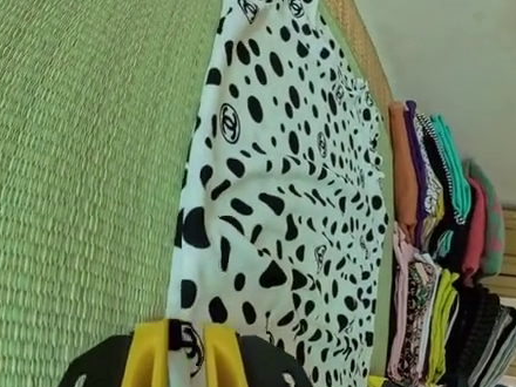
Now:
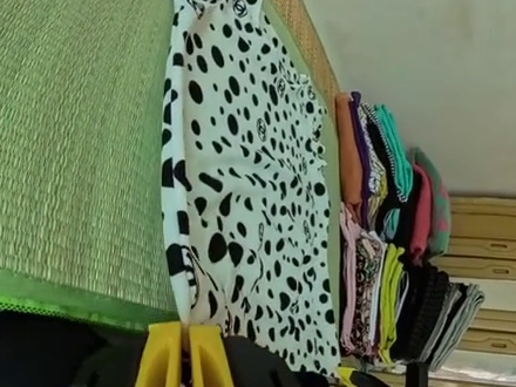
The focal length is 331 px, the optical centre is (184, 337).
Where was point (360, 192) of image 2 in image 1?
[415, 213]
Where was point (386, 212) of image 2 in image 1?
[440, 233]
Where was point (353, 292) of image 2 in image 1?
[404, 319]
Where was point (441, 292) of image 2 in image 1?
[491, 316]
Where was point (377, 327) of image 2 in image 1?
[426, 358]
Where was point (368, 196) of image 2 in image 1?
[424, 217]
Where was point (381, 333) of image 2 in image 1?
[430, 364]
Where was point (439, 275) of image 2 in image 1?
[490, 297]
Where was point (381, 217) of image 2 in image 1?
[435, 238]
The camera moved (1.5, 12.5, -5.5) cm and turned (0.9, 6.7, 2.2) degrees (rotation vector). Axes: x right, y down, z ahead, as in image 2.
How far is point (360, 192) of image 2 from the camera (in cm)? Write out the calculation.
Same point in image 1: (415, 213)
Lens distortion: too large to triangulate
Estimated depth ~ 139.9 cm
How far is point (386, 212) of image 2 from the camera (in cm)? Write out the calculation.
Same point in image 1: (440, 233)
Lens distortion: too large to triangulate
Estimated depth ~ 144.3 cm
